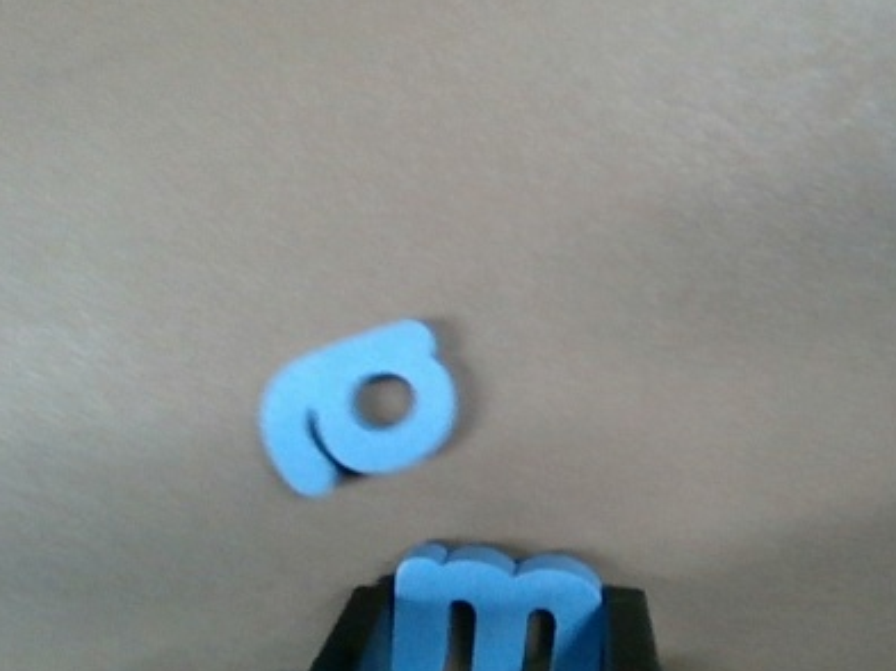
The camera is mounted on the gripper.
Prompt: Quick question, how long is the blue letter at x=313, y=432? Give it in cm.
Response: 3.3 centimetres.

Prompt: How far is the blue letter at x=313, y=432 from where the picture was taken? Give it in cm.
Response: 15.1 centimetres.

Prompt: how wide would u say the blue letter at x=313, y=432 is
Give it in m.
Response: 0.023 metres.

